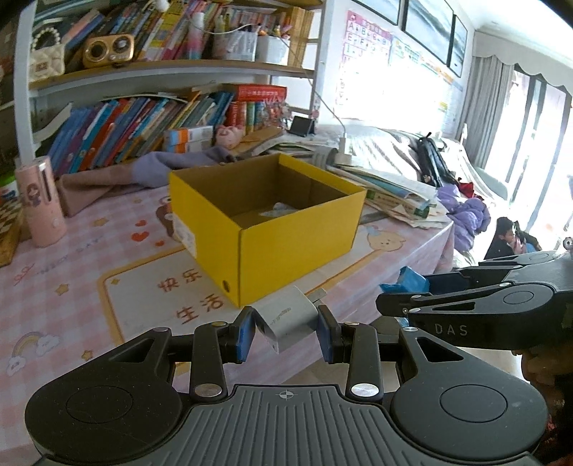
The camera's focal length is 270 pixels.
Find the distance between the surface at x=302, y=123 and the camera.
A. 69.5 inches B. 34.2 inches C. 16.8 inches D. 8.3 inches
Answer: B
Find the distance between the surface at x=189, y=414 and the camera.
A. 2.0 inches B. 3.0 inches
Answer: A
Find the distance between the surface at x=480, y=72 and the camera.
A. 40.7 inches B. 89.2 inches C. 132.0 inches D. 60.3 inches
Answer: B
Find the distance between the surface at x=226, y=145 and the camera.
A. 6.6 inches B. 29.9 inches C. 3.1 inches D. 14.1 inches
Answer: B
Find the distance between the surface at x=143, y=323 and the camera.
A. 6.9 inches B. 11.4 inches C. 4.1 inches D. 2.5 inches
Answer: B
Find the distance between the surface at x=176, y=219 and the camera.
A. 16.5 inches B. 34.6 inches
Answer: A
